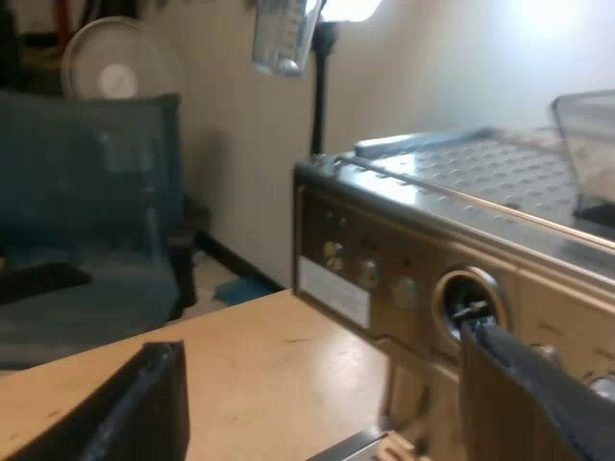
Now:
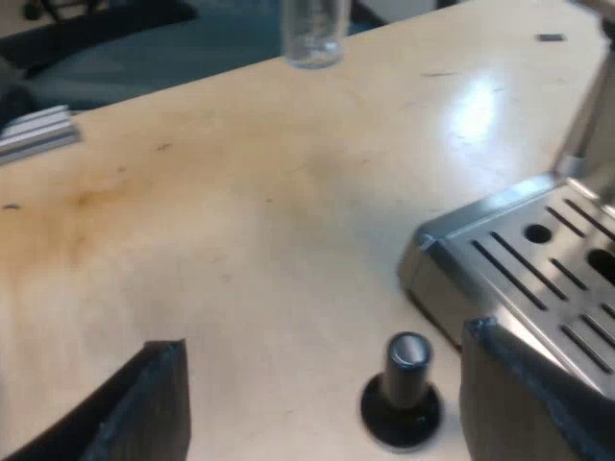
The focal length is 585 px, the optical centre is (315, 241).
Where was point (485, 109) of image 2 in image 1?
[334, 369]
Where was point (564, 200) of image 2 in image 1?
[386, 449]
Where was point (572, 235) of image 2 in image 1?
out of view
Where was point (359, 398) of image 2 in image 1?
out of view
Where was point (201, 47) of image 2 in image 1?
[92, 308]
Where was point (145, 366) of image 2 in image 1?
on the gripper
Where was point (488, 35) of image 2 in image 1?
hidden
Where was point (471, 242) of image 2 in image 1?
out of view
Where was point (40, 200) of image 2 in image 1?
out of view
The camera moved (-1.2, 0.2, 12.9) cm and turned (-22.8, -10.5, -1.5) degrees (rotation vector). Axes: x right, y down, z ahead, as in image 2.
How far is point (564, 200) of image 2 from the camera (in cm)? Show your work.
In image 1: (386, 449)
Lens distortion: small
Without the rotation = (386, 449) rotated by (22.8, 10.5, 1.5) degrees = (490, 214)
Shift in x = 490 - 564 = -74 px
Pixels from centre = 490 - 315 = 175 px
Depth = (focal length × move right - pixels from centre × move ahead) / shift = (585 × (-1.2) - 175 × 12.9) / (-74) = (-702 - 2257.5) / (-74) = -2959.5 / (-74) = 40.0 cm
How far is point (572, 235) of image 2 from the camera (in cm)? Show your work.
In image 1: out of view, so can't triangulate
Estimated depth ≈ 38.5 cm
